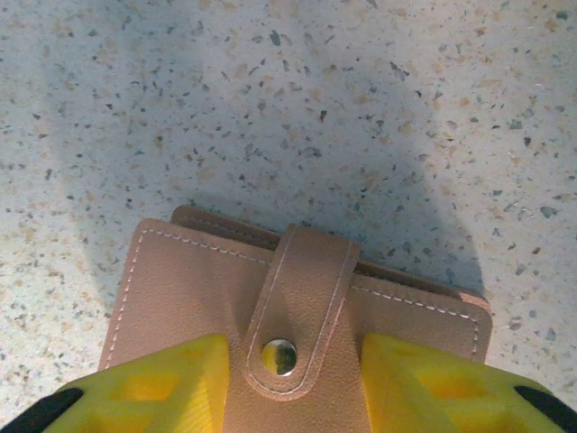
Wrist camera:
Distance of point (352, 142) from the lens? (Unit: inches) Roughly is fine. Answer in JSON. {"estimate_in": 4}
Give the depth of point (518, 290) relative to the camera. (Unit: inches) Roughly is fine. Answer in JSON. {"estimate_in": 4}
distance point (518, 290) and point (352, 142)
(Unit: inches) Roughly is fine. Answer in JSON. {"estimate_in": 3}
For this image, determine the depth of point (409, 254). (Unit: inches) Roughly is fine. Answer in JSON. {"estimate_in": 4}
Give me the range from the camera to point (489, 260). (Unit: inches) Roughly is fine. Answer in JSON. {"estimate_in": 4}
Depth to point (549, 244), please. (Unit: inches) Roughly is fine. Answer in JSON. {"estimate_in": 4}
